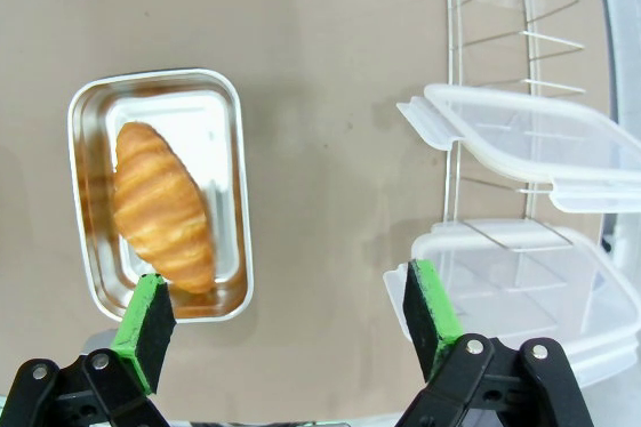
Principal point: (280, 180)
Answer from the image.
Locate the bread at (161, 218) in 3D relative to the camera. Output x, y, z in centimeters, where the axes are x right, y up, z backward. (-8.7, -2.8, -29.6)
